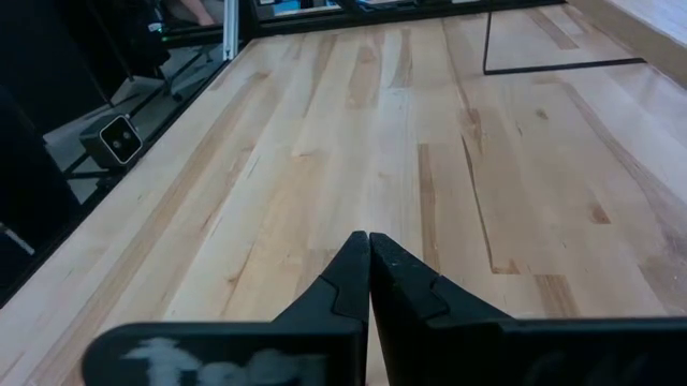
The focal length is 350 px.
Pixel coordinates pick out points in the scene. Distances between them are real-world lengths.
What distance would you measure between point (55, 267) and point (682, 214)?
48.9 cm

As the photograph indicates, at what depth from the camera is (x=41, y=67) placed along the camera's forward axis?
2.413m

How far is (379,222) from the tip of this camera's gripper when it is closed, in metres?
0.172

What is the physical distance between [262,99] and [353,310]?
46.6cm

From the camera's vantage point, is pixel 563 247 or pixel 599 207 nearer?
pixel 563 247

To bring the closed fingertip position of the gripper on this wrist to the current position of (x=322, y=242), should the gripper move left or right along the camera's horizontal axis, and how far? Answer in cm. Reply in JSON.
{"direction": "left", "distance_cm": 2.5}

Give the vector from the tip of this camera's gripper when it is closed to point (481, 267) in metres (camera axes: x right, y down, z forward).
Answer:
(0.084, 0.032, 0.125)

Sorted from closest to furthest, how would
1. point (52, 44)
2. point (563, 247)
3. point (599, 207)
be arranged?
1. point (563, 247)
2. point (599, 207)
3. point (52, 44)

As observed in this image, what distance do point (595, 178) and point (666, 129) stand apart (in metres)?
0.105

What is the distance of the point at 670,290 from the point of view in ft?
0.667

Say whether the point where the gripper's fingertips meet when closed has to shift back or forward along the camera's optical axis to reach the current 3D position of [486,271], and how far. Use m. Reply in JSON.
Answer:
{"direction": "forward", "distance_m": 0.122}

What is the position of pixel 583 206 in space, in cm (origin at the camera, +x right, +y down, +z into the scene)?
(18.3, 1.1, 26.1)

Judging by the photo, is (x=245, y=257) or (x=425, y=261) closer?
(x=425, y=261)

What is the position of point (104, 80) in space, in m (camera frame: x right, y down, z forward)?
(-1.979, -0.928, 2.892)

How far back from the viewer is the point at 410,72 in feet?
1.586

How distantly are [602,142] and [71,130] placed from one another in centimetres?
322.8

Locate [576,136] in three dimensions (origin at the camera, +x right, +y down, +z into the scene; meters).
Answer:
(0.220, -0.052, 0.324)

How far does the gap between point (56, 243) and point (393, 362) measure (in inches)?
14.24

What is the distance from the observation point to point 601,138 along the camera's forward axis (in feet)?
1.040

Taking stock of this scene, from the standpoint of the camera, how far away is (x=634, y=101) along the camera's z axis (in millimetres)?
353

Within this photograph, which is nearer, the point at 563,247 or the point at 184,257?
the point at 563,247

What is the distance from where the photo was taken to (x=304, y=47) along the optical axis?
630 mm

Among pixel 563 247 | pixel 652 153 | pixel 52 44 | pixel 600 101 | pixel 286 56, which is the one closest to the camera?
pixel 563 247

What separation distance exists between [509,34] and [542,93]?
0.197m

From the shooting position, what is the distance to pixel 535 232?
250mm

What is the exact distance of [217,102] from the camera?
50.5 centimetres

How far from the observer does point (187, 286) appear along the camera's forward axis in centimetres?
25.9
